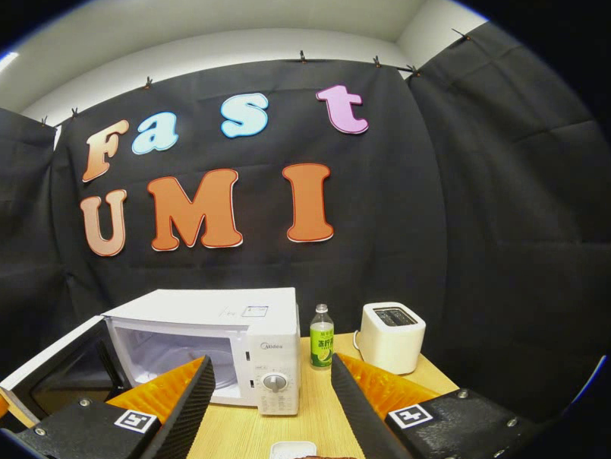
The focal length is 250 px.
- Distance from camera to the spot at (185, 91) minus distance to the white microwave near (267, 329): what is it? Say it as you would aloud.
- fifty-one centimetres
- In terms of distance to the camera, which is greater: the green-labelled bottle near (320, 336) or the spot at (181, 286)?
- the spot at (181, 286)
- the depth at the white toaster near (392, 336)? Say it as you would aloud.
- forty-seven centimetres
